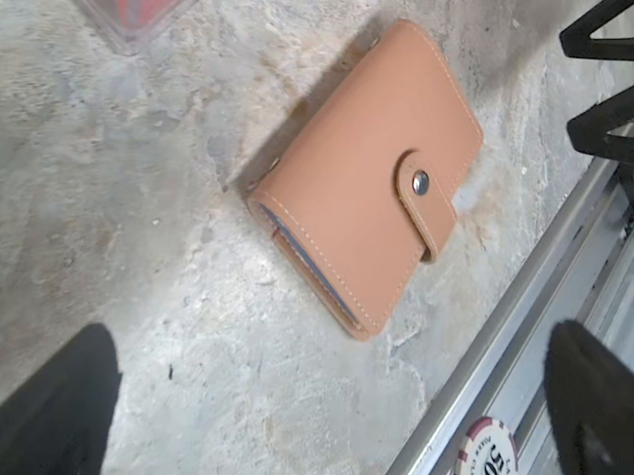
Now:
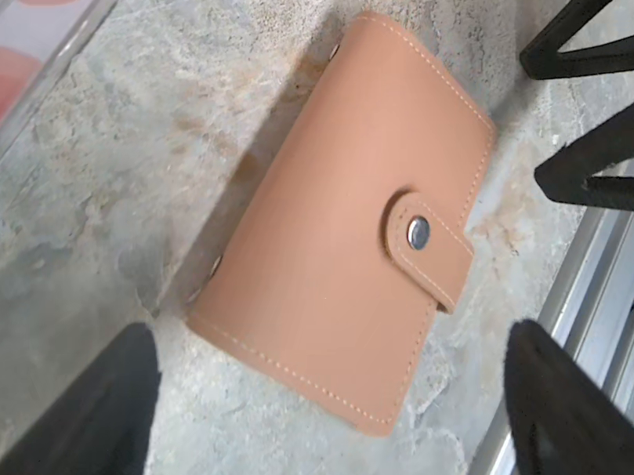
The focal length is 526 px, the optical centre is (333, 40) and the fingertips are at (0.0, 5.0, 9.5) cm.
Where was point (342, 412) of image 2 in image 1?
[342, 314]
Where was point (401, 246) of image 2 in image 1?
[407, 188]
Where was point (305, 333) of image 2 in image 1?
[331, 228]
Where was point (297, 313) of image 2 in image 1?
[328, 212]
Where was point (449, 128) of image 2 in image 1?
[451, 123]
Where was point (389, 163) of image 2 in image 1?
[406, 128]
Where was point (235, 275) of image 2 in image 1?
[290, 170]
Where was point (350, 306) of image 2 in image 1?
[365, 223]
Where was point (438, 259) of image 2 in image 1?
[432, 210]
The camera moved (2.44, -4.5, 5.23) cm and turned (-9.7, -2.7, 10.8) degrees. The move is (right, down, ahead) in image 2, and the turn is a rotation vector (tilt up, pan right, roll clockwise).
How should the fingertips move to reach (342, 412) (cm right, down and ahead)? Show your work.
Match in image 1: (342, 314)
Lens distortion: small
Without the rotation = (342, 314) rotated by (9.7, 2.7, -10.8) degrees = (405, 202)
Parallax in y = 202 - 412 = -210 px
Pixels from centre = 202 - 40 = 162 px
Depth = (focal length * move down - pixels from centre * move ahead) / parallax = (526 * (-4.5) - 162 * 5.23) / (-210) = (-2367 - 847.26) / (-210) = -3214.26 / (-210) = 15.3 cm
Right of the camera: about 0.3 cm
Down from the camera: about 10.1 cm
Offset = (right, down, depth) - fingertips = (0.3, 10.1, 15.3) - (0.0, 5.0, 9.5) = (0.3, 5.1, 5.8) cm
Would the fingertips close on that exact spot? no
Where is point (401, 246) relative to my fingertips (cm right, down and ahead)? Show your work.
Match in image 1: (407, 188)
Lens distortion: small
Without the rotation = (407, 188) rotated by (9.7, 2.7, -10.8) degrees = (447, 79)
Parallax in y = 79 - 246 = -167 px
Pixels from centre = 79 - 40 = 39 px
Depth = (focal length * move down - pixels from centre * move ahead) / parallax = (526 * (-4.5) - 39 * 5.23) / (-167) = (-2367 - 203.97) / (-167) = -2570.97 / (-167) = 15.4 cm
Right of the camera: about 2.0 cm
Down from the camera: about 5.6 cm
Offset = (right, down, depth) - fingertips = (2.0, 5.6, 15.4) - (0.0, 5.0, 9.5) = (2.0, 0.6, 5.9) cm
Would the fingertips close on that exact spot? no
